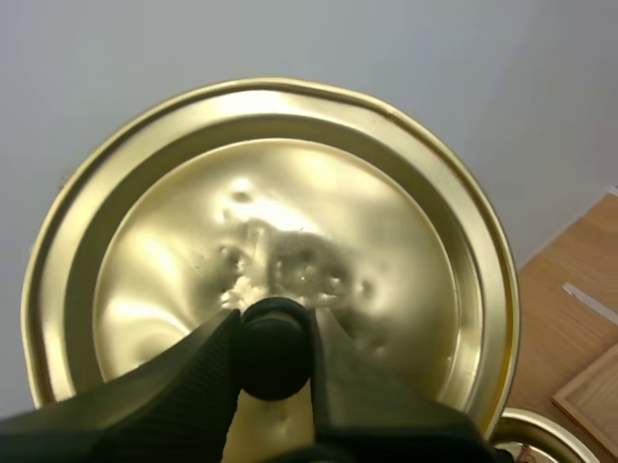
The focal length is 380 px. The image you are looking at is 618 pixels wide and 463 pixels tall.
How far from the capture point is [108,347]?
13.7 centimetres

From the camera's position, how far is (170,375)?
0.076 metres

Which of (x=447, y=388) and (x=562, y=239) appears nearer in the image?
(x=447, y=388)

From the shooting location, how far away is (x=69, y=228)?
4.97 inches

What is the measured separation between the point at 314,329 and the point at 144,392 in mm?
50

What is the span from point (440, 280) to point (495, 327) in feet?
0.080

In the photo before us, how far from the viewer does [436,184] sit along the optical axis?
13.0cm

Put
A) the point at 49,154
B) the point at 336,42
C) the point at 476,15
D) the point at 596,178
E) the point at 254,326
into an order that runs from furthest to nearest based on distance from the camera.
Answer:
the point at 596,178, the point at 476,15, the point at 336,42, the point at 49,154, the point at 254,326

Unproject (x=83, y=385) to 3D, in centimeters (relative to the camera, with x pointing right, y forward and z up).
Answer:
(-8.1, 13.0, -5.4)

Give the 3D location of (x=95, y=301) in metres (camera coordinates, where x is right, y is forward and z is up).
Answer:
(-0.080, 0.135, -0.026)

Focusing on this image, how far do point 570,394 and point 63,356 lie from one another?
0.501 meters

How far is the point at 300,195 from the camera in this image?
138mm

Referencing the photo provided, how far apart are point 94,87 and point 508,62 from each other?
32.0cm

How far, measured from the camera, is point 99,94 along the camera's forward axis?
0.197m

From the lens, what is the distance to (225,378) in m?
0.105

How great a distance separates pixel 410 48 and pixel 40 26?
0.223m

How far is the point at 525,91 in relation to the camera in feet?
1.161

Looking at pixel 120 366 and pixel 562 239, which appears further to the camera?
pixel 562 239

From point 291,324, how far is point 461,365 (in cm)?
7.0

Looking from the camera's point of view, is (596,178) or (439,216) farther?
(596,178)

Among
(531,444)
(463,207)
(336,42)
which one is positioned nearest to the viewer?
(463,207)

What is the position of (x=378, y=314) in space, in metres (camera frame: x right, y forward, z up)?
(0.023, 0.139, -0.031)

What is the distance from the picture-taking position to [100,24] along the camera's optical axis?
0.183 metres
